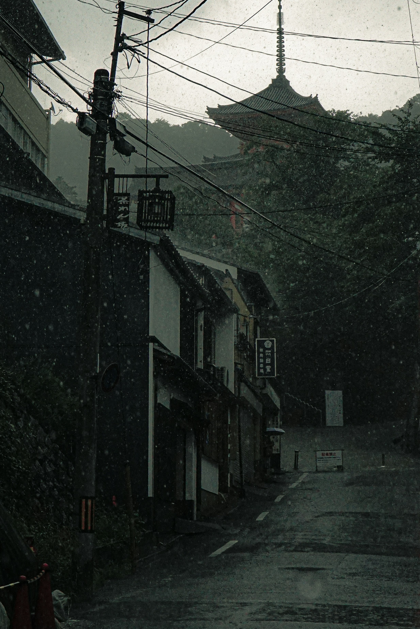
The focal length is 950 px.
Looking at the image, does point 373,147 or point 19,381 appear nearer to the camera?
point 19,381

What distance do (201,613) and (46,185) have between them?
22341 mm

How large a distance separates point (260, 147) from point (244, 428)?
26.0 meters

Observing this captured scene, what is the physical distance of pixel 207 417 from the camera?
33500 millimetres

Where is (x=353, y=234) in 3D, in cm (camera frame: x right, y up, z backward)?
(780, 433, -5175)

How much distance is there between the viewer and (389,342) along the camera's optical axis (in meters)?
63.8

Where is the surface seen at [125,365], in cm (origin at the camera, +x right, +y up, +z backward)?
(-221, -134, -2503)

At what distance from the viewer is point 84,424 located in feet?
52.4

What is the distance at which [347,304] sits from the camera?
60048mm

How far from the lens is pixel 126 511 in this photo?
2245 centimetres

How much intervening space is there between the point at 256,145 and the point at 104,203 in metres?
40.3

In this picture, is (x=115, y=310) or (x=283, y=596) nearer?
(x=283, y=596)

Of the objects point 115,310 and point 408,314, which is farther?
point 408,314

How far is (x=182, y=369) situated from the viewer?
26842 millimetres

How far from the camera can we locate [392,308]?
55.5 m

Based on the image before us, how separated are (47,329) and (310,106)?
47223 millimetres

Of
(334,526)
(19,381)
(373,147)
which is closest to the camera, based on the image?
(19,381)

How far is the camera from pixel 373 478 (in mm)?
41871

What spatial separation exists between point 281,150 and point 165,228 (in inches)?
1565

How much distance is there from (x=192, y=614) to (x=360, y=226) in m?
40.9

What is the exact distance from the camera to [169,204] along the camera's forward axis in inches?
896

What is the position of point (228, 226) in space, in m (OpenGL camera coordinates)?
(1.26, 6.12, -66.69)

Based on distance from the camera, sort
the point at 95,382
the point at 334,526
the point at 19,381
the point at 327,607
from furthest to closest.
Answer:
1. the point at 334,526
2. the point at 19,381
3. the point at 95,382
4. the point at 327,607
